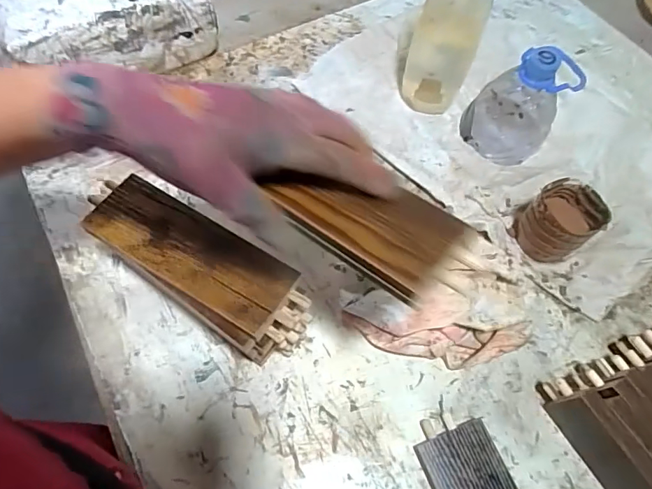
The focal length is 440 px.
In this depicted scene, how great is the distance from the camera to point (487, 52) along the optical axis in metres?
0.635

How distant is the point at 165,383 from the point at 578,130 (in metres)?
0.564

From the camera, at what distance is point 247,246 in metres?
0.379

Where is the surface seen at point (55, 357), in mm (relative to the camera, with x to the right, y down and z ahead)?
(-894, 373, 1471)

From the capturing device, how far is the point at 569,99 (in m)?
0.576

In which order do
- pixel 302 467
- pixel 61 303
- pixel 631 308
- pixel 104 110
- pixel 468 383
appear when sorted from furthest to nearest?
pixel 61 303 > pixel 631 308 > pixel 468 383 > pixel 302 467 > pixel 104 110

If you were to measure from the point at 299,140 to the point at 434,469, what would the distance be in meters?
0.300

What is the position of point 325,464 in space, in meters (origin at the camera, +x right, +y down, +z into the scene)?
(-0.001, 0.192, 0.386)

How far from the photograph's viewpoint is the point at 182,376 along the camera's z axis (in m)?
0.412

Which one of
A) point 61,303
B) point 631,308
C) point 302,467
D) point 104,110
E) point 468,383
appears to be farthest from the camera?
point 61,303

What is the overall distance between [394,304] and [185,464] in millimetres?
230

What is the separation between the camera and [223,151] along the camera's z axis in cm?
23.6

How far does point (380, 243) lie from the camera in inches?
10.10

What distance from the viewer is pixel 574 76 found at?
0.481 m

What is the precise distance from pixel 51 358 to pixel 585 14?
66.43 inches

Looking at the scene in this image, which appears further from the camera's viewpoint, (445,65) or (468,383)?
(445,65)

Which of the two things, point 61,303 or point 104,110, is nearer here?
point 104,110

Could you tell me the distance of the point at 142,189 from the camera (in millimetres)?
396

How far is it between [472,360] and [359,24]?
19.83 inches

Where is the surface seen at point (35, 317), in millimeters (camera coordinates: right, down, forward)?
(-970, 244, 1485)

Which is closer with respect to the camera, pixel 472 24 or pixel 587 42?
pixel 472 24

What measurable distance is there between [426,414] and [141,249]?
11.55 inches

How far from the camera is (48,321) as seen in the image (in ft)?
4.895
